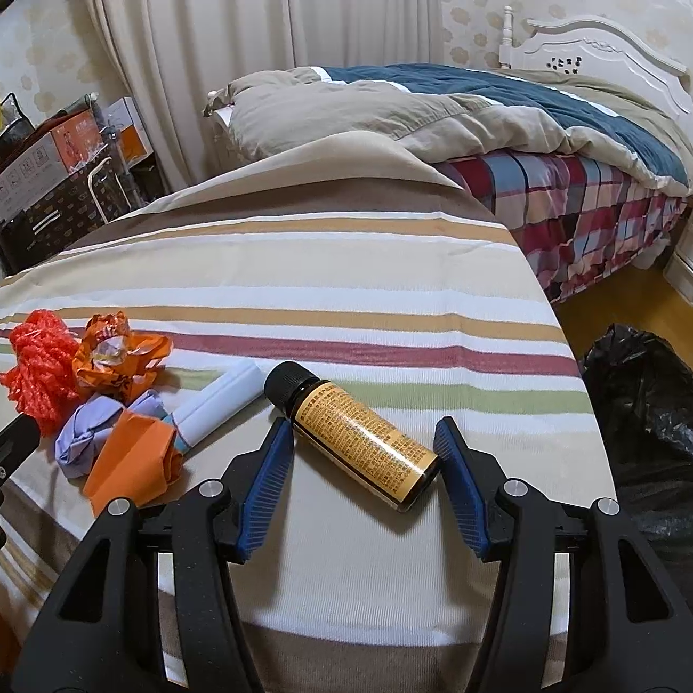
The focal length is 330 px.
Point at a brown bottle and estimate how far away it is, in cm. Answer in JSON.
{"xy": [377, 453], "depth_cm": 10.0}
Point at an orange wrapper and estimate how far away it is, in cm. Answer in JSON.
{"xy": [117, 362], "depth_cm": 11.6}
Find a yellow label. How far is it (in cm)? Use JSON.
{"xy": [353, 432], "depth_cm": 10.4}
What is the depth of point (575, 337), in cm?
93.7
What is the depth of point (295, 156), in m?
0.22
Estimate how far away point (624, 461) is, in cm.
24.5
